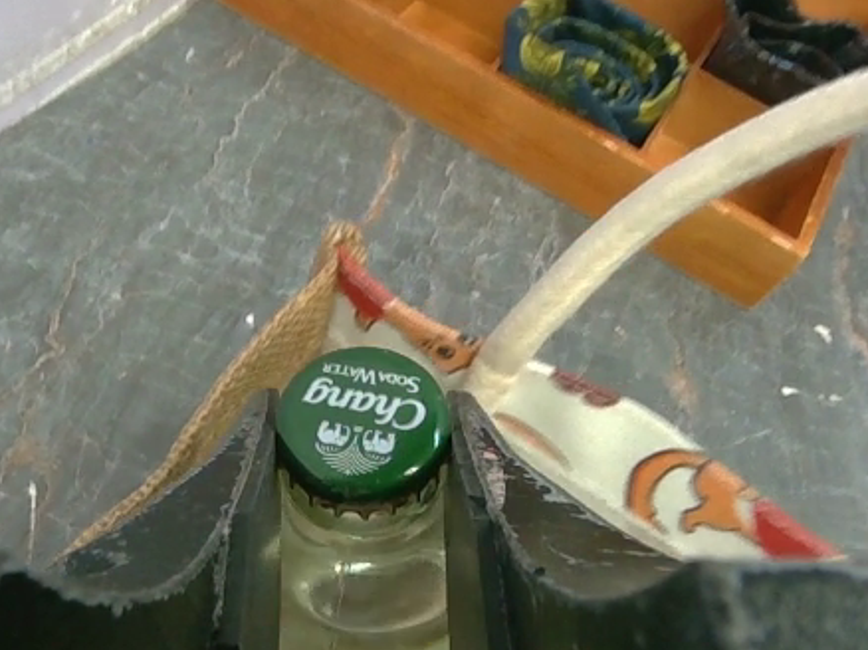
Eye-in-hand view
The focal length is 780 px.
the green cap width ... 27 mm
